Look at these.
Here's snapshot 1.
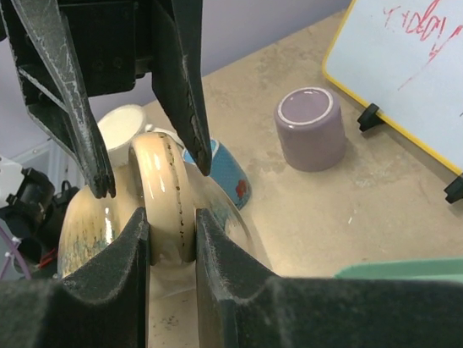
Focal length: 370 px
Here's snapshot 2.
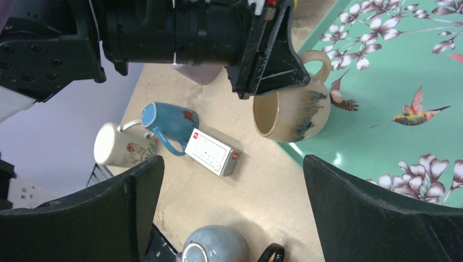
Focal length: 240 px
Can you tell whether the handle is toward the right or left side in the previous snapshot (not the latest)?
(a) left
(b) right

a

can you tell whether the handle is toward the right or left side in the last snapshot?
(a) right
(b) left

a

